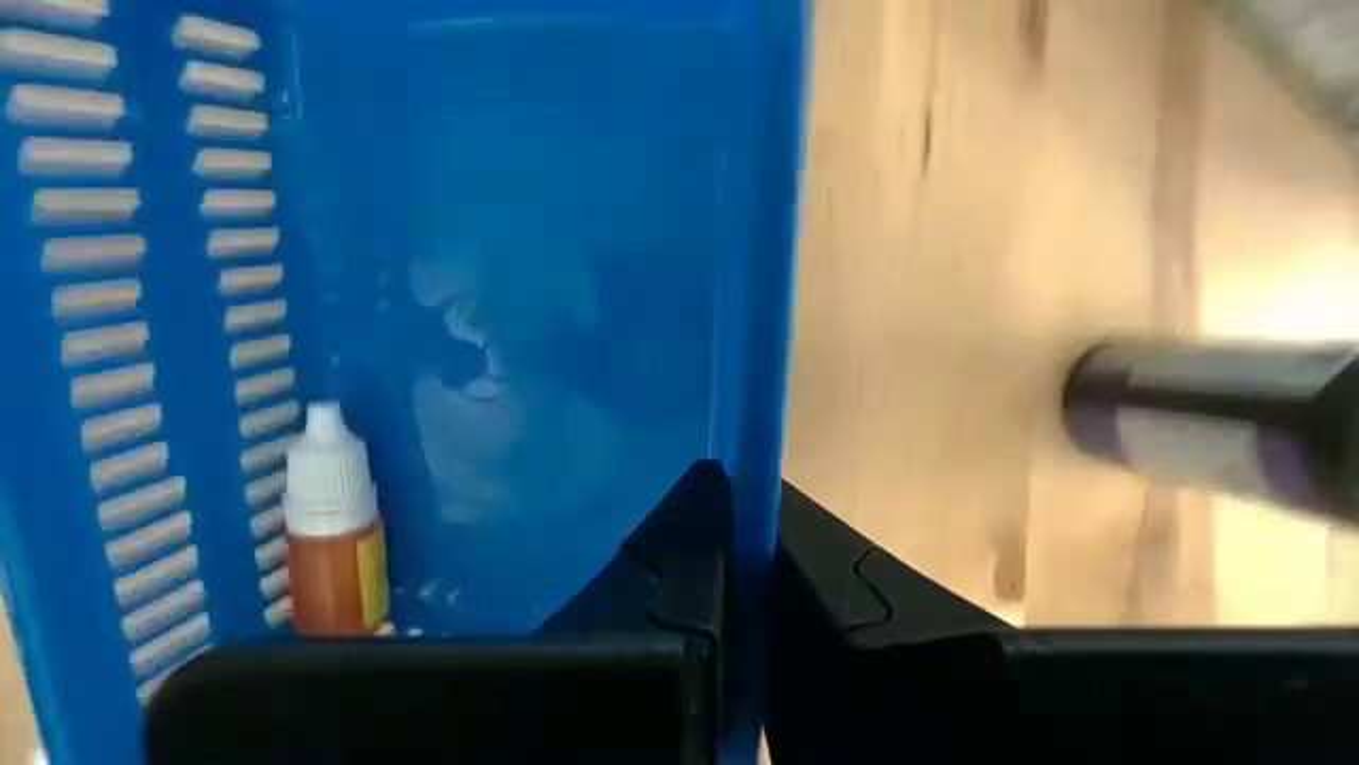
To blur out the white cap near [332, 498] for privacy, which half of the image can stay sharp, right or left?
right
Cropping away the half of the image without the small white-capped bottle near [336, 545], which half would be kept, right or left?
left
